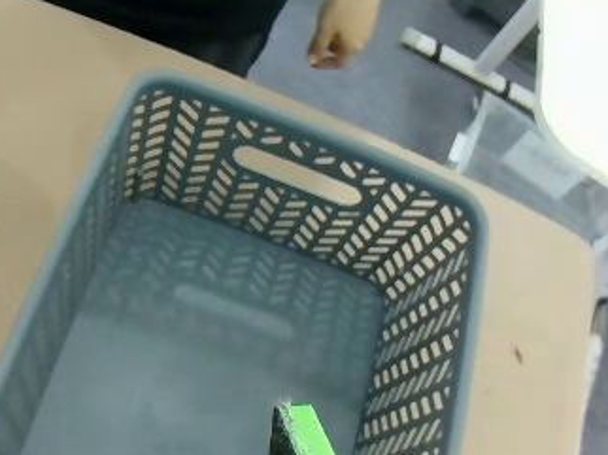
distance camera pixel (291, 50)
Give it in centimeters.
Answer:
178.3
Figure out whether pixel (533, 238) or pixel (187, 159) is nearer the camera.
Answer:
pixel (187, 159)
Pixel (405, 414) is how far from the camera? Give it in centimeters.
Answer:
38.8
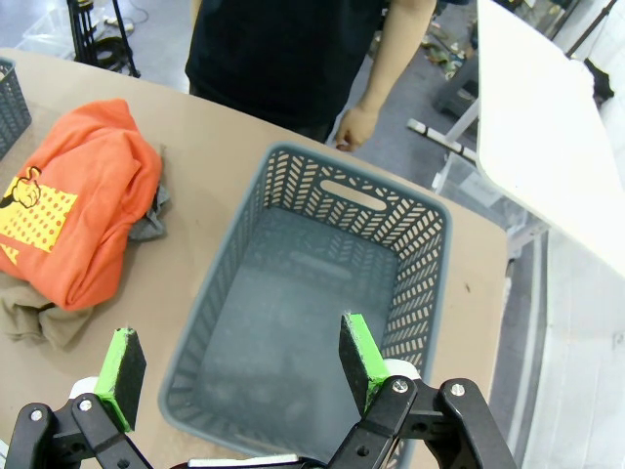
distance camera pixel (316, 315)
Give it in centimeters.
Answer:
42.8
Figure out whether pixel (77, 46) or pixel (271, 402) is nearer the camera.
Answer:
pixel (271, 402)
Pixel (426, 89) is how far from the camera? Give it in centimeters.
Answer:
205.0
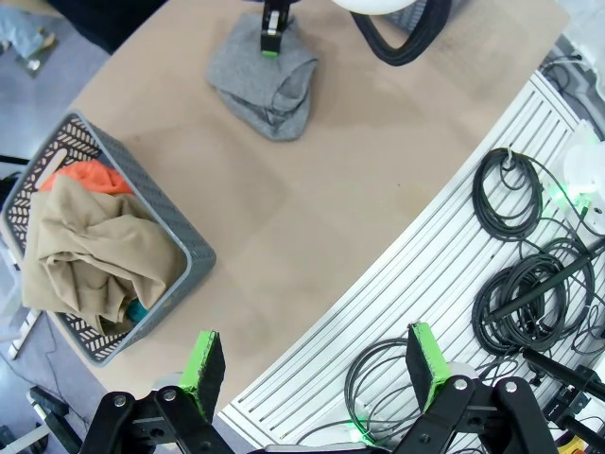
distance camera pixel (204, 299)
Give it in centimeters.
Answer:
49.4
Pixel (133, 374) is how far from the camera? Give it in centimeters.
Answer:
49.9
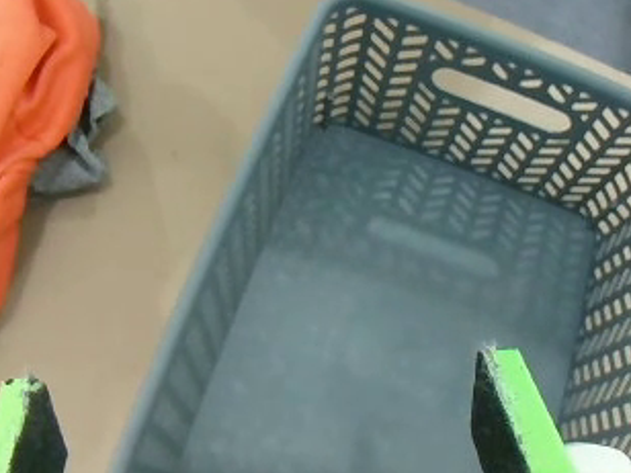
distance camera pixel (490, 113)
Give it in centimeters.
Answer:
41.6
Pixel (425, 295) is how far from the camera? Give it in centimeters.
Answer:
44.0
